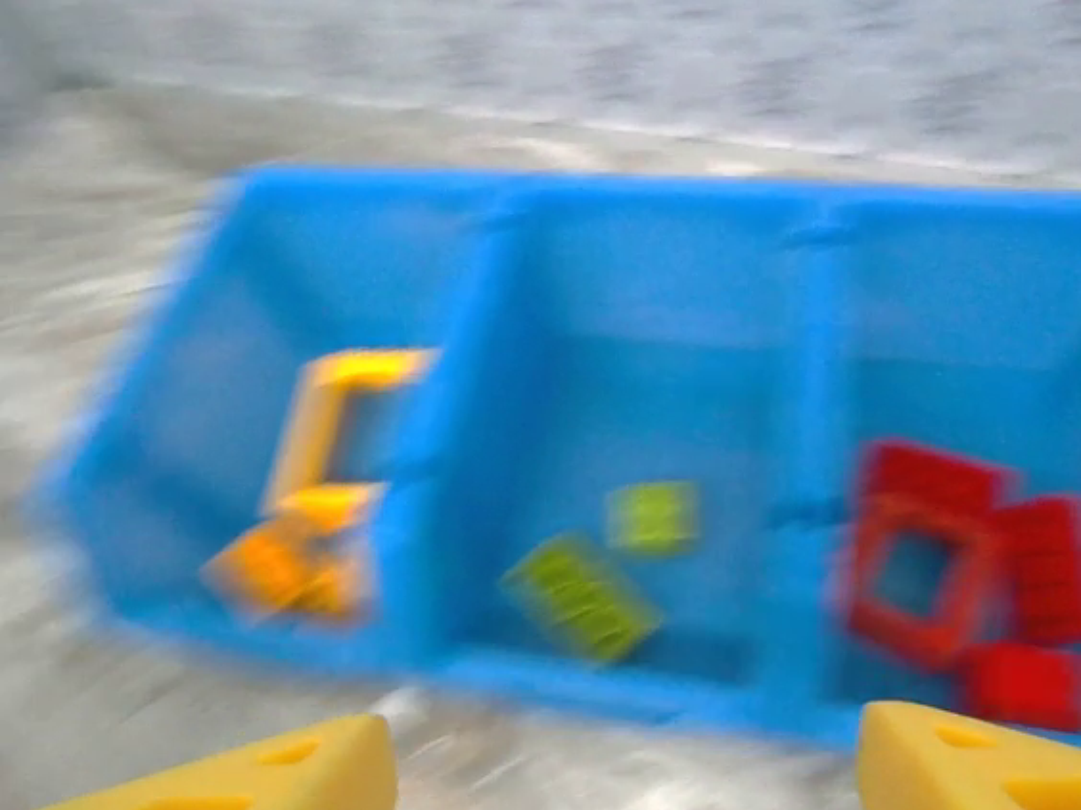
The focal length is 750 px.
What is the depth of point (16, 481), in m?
0.449
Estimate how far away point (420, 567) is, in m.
0.287
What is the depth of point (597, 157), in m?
0.548
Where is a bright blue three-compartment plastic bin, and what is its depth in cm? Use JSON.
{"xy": [713, 334], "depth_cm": 41.2}
